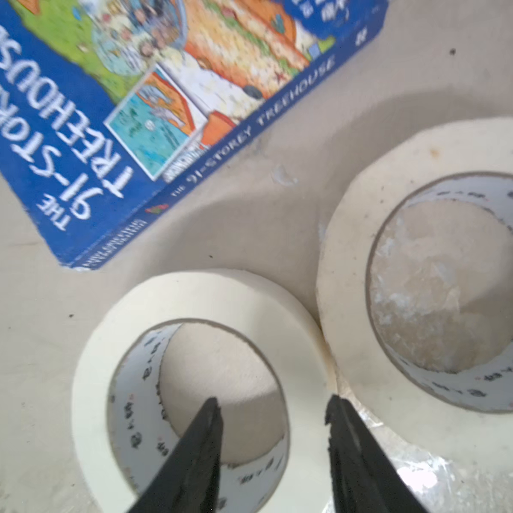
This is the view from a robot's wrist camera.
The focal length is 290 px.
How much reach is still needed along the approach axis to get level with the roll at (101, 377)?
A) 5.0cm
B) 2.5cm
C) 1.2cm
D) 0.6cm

B

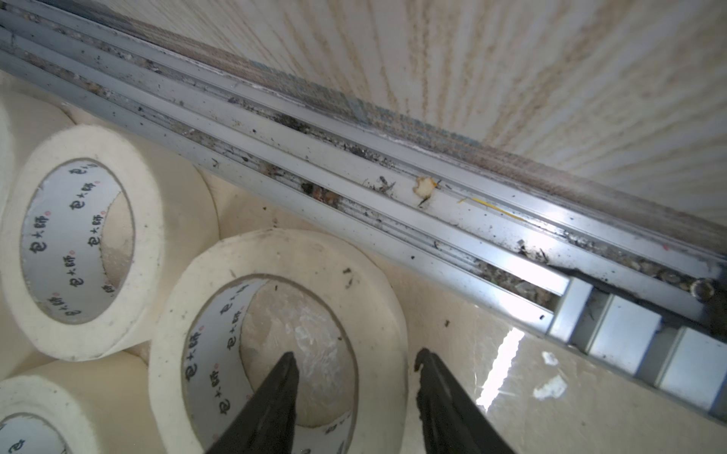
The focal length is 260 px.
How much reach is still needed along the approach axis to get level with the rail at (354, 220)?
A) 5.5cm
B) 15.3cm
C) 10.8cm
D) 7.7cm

D

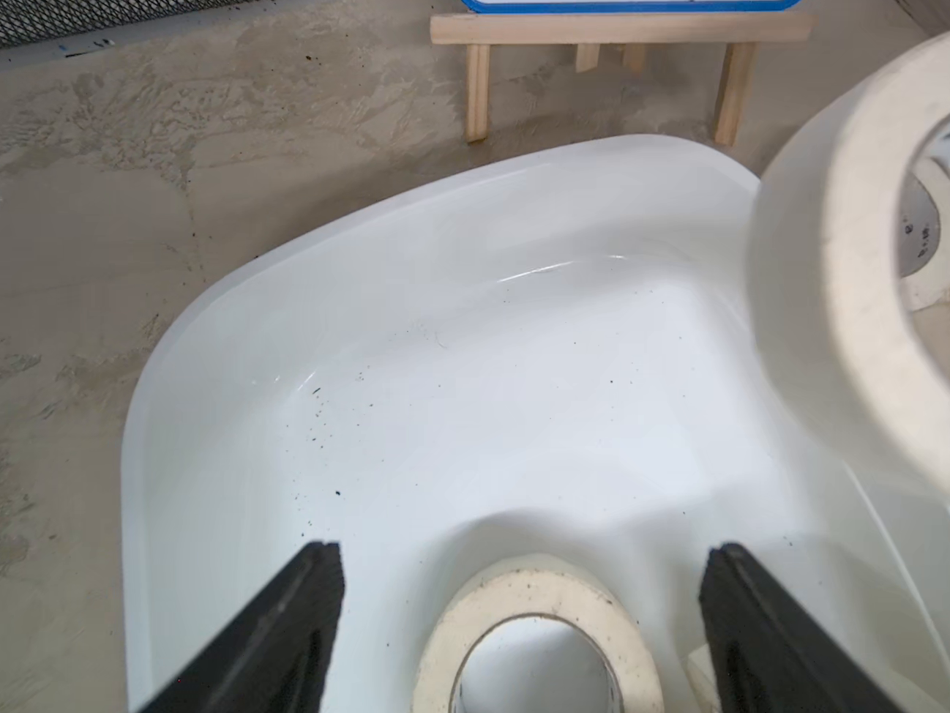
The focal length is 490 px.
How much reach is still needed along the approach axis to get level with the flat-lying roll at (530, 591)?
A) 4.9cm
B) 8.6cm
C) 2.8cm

B

